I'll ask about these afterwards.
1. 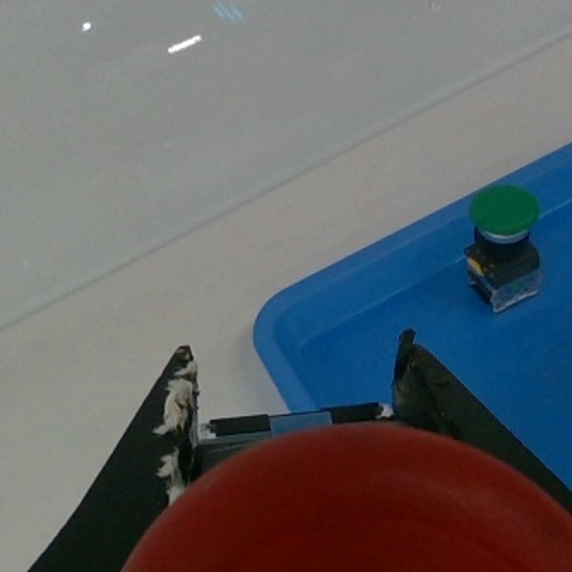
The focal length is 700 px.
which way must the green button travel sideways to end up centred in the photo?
Left.
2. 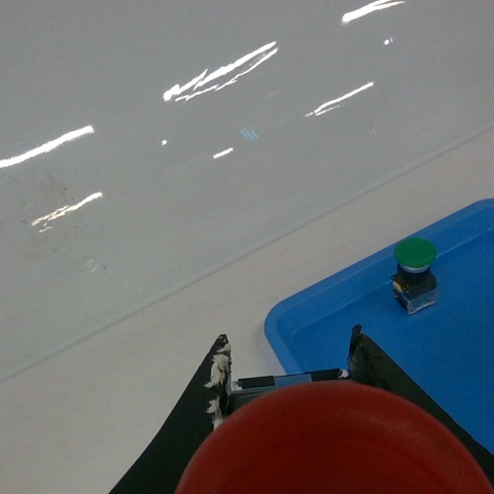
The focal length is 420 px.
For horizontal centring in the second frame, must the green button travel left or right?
Left.
